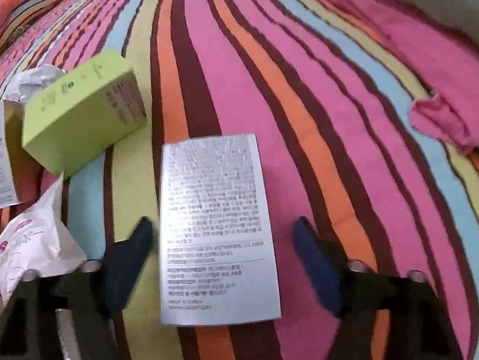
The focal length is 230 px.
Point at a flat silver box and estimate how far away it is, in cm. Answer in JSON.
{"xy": [216, 222], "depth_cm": 9.3}
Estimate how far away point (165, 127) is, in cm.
16.2
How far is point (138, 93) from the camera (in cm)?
14.3
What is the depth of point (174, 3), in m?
0.315
